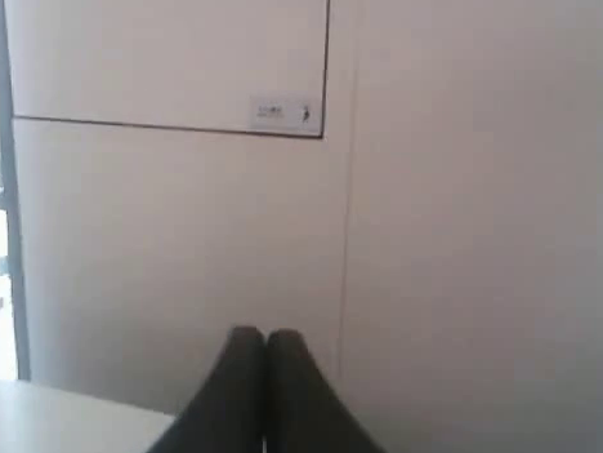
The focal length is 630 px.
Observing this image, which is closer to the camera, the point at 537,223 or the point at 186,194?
the point at 537,223

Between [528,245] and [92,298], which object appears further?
[92,298]

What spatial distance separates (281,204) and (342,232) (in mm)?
126

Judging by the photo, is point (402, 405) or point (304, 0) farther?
point (402, 405)

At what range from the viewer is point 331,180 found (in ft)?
3.752

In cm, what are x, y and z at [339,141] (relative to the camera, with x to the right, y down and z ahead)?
(6.7, -15.0, 111.8)

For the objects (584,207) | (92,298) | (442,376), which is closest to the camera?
(584,207)

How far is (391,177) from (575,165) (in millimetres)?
283

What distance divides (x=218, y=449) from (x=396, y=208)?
105.9cm

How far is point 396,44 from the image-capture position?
1035 millimetres

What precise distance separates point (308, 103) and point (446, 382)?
56.3 centimetres

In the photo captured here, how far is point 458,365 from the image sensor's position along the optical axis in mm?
1172

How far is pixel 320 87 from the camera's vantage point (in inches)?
43.54

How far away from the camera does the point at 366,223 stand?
1145 millimetres

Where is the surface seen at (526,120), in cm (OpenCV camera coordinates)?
(34.7, -16.4, 100.7)

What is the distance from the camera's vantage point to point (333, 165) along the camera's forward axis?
113.5 cm

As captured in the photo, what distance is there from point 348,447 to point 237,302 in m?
1.218

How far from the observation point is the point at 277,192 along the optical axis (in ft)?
3.895

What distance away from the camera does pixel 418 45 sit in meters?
1.024

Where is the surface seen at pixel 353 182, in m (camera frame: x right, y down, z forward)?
(0.092, -0.078, 1.130)

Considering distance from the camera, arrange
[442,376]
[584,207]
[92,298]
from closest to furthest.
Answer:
1. [584,207]
2. [442,376]
3. [92,298]

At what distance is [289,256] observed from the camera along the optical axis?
3.995ft

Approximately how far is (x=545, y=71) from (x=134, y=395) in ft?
3.480
